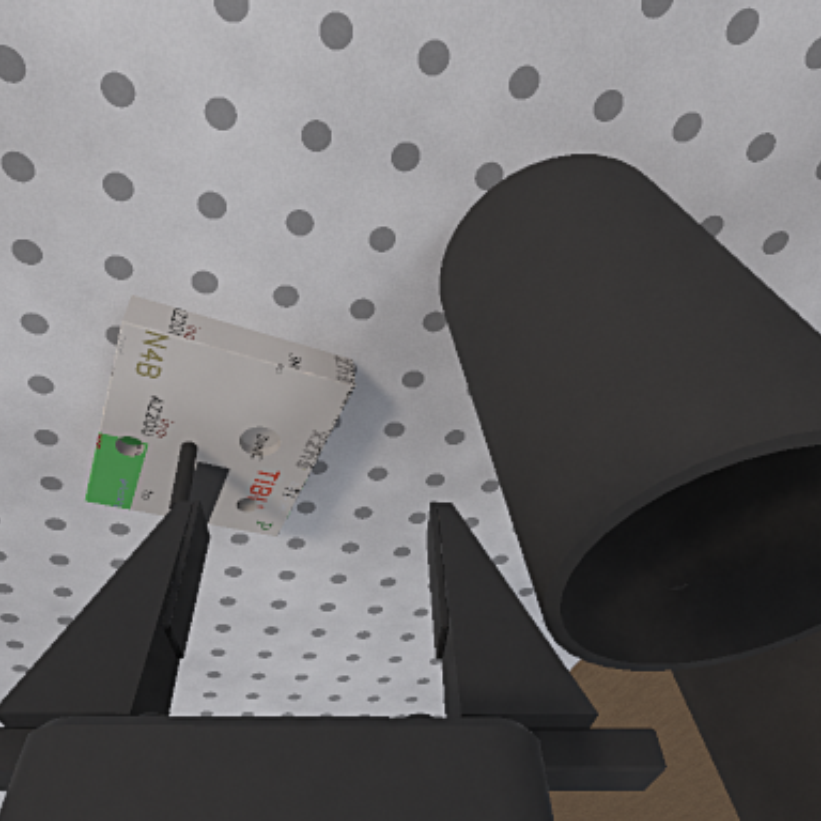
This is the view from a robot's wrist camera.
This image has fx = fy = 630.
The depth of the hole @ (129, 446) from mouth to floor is 0.005 m.
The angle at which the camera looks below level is 48°.
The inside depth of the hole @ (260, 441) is 0.004 m.
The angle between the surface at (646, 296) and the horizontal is 90°.
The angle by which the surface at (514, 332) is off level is 90°.
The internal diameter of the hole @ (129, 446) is 0.009 m.
